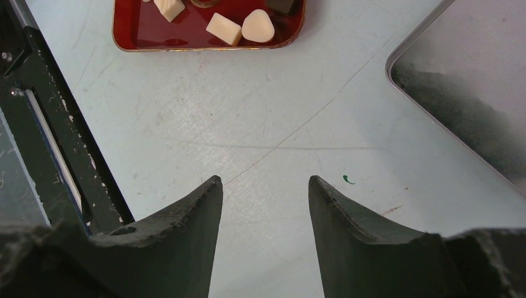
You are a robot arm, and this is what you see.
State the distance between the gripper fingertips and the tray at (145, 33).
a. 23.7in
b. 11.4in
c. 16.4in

b.

